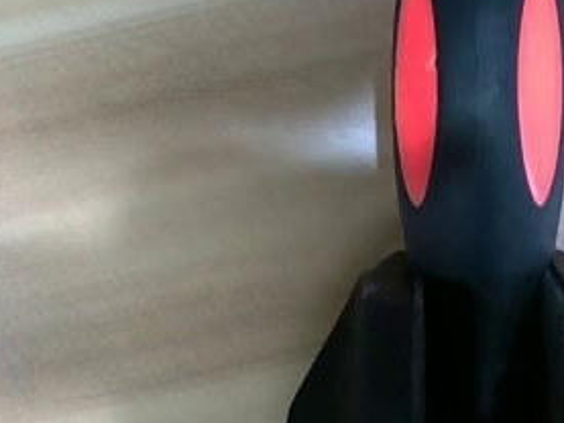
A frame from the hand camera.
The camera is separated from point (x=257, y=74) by 129 mm.
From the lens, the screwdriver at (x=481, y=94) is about 94 mm away.
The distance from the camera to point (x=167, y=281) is 129 mm.
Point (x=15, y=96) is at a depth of 133 mm.
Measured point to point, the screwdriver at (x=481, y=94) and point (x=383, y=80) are 34 mm apart.
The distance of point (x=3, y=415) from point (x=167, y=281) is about 32 mm.
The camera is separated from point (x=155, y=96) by 130 mm.
